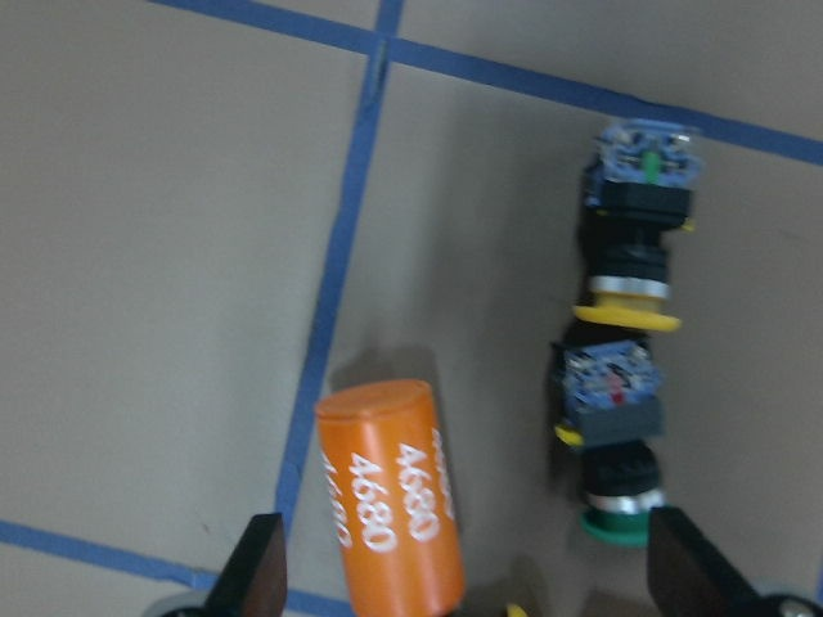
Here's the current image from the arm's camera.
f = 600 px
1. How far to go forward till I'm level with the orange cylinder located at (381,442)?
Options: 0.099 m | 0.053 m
0.053 m
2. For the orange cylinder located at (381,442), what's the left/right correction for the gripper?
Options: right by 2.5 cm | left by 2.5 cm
left by 2.5 cm
